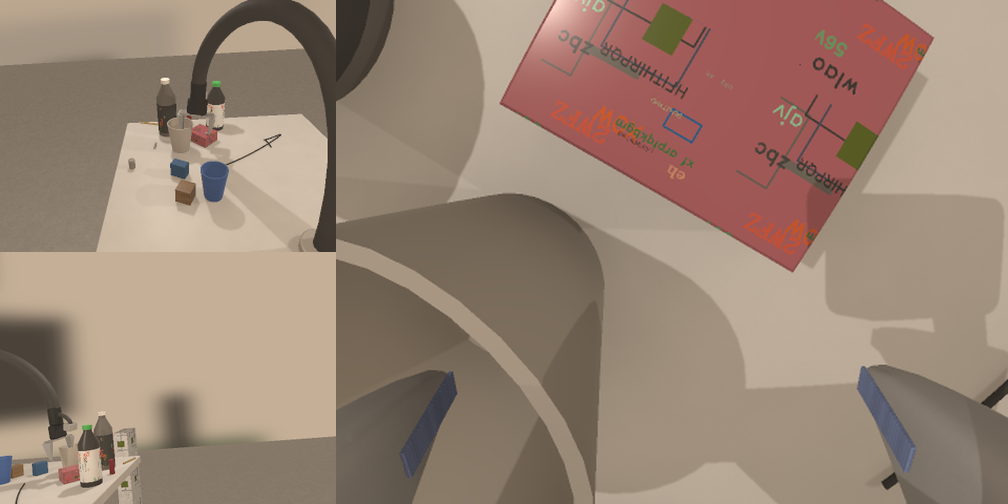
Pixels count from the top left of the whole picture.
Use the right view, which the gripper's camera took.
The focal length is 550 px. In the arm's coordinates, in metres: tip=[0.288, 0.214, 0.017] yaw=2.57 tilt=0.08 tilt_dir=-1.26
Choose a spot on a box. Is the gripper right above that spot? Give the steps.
Box: at (718, 67)
Where the gripper would land: (669, 270)
Offset right in the image ≈ 0.013 m
Offset up in the image ≈ 0.059 m
Image right, in the arm's axes = (cos(yaw), sin(yaw)) = (cos(2.57), sin(2.57)) = (-0.841, 0.541)
Image up, in the arm's axes = (-sin(yaw), cos(yaw)) = (-0.541, -0.841)
Move = offset right * image right + offset up * image up = 0.013 * (-0.841, 0.541) + 0.059 * (-0.541, -0.841) = (-0.043, -0.043) m
New position = tip + move = (0.288, 0.214) + (-0.043, -0.043) = (0.245, 0.171) m
Distance to move = sqrt((-0.043)^2 + (-0.043)^2) = 0.061 m
Lined up (within 0.02 m)? 0.061 >= 0.02, so no
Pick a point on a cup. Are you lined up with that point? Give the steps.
Cup: at (379, 332)
Where the gripper would land: (669, 270)
Offset right in the image ≈ -0.081 m
Offset up in the image ≈ -0.008 m
Image right, in the arm's axes = (cos(yaw), sin(yaw)) = (cos(2.57), sin(2.57)) = (-0.841, 0.541)
Image up, in the arm's axes = (-sin(yaw), cos(yaw)) = (-0.541, -0.841)
Move = offset right * image right + offset up * image up = -0.081 * (-0.841, 0.541) + (-0.008) * (-0.541, -0.841) = (0.072, -0.037) m
New position = tip + move = (0.288, 0.214) + (0.072, -0.037) = (0.360, 0.177) m
Distance to move = sqrt(0.072^2 + (-0.037)^2) = 0.081 m
Lined up (within 0.02 m)? 0.081 >= 0.02, so no
